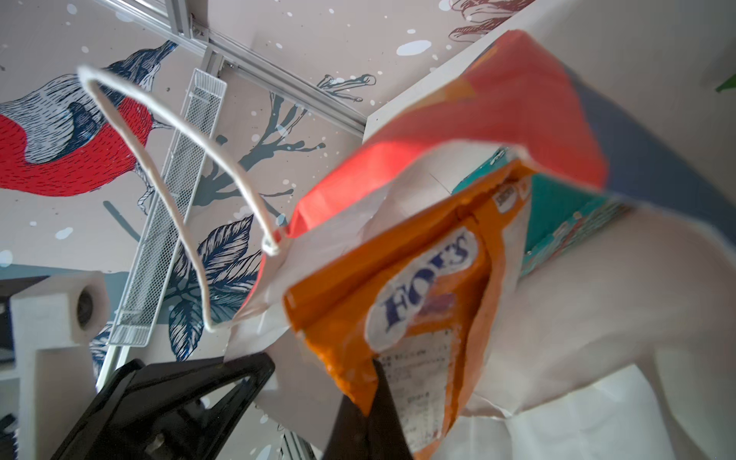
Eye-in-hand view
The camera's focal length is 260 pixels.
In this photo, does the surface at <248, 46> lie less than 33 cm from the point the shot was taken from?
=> No.
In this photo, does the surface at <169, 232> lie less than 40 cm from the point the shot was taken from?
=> No.
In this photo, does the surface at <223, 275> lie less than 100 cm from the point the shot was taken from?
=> Yes.
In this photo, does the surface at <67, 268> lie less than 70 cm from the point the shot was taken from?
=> Yes.
